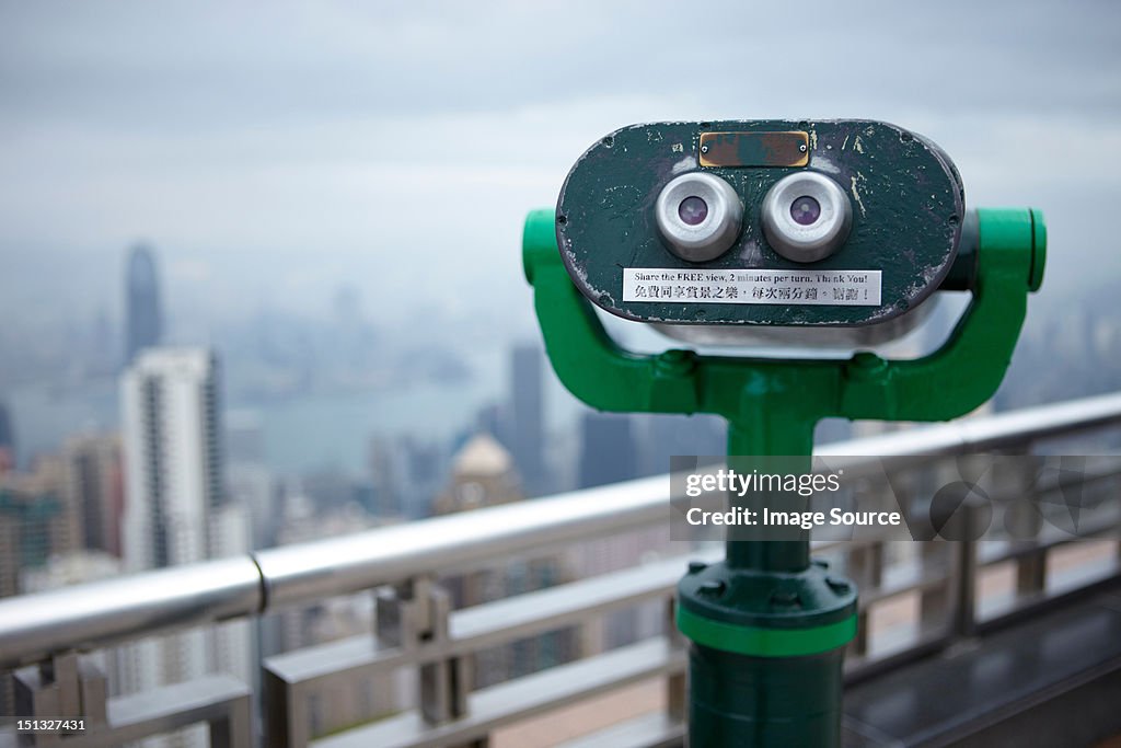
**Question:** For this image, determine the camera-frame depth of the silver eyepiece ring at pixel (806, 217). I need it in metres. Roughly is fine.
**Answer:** The depth is 1.00 m.

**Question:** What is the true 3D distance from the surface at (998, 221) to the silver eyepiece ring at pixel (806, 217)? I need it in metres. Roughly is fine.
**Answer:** Around 0.17 m.

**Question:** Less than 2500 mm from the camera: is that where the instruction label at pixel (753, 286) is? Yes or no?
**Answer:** yes

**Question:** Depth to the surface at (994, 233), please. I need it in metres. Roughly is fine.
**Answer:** 1.09 m, roughly.

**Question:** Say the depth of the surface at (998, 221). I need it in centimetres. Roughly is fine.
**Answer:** That's 109 cm.

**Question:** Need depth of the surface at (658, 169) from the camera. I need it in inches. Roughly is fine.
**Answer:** Depth: 40 in.

